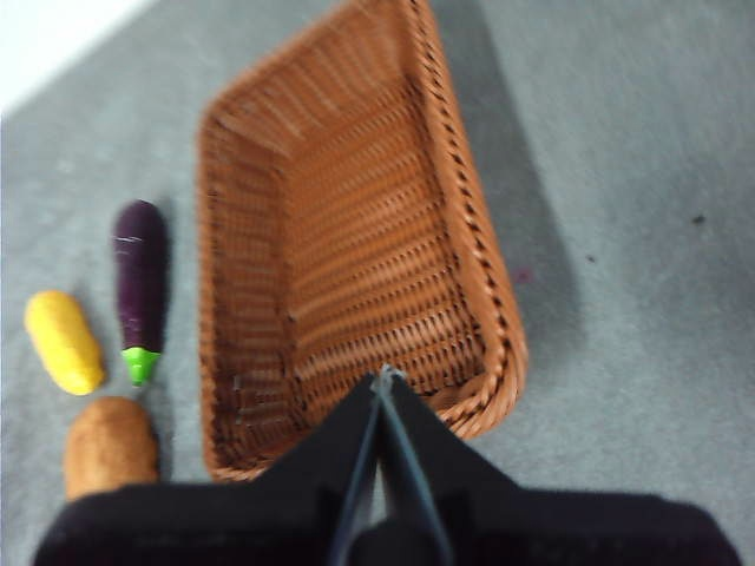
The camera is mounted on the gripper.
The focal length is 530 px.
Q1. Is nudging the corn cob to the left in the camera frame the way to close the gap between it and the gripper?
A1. no

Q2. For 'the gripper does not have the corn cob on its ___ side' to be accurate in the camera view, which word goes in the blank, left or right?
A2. right

